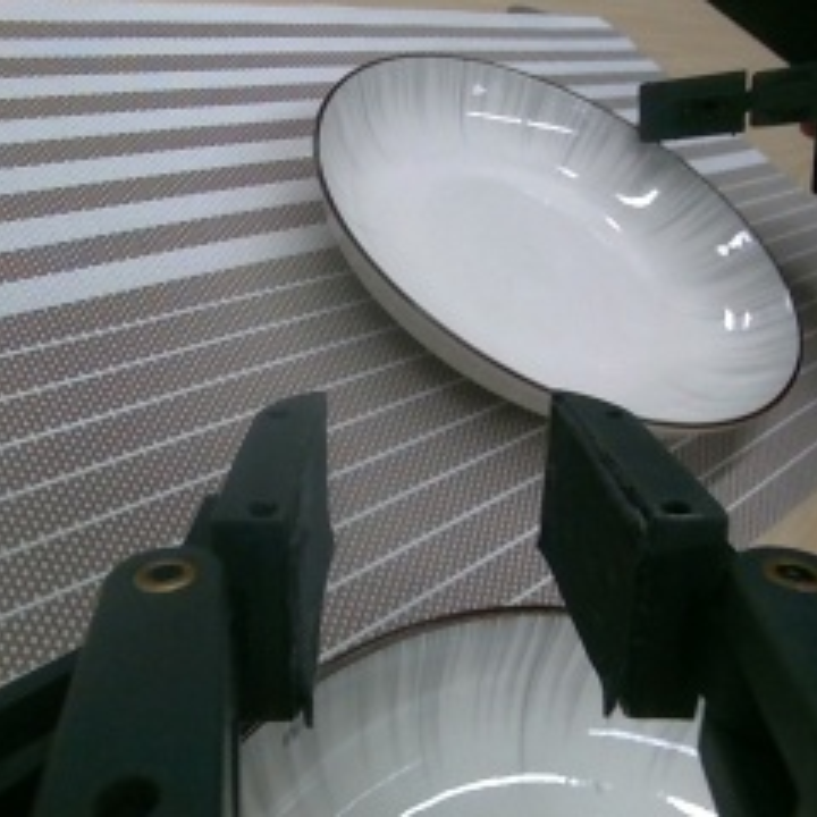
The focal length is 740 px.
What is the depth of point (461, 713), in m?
0.137
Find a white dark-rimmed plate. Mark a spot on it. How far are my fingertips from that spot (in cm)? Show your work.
Where the fingertips would meet: at (431, 457), depth: about 11.4 cm
White dark-rimmed plate: at (549, 219), depth: about 29.5 cm
Ahead = object depth - fingertip depth = 29.5 - 11.4 = 18.1 cm
Right of the fingertips: about 6.3 cm
Down from the fingertips: about -8.3 cm
Total distance = sqrt(ahead^2 + right^2 + down^2) = sqrt(18.1^2 + 6.3^2 + (-8.3)^2) = 20.9 cm
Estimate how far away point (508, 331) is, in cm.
24.2
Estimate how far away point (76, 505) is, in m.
0.165
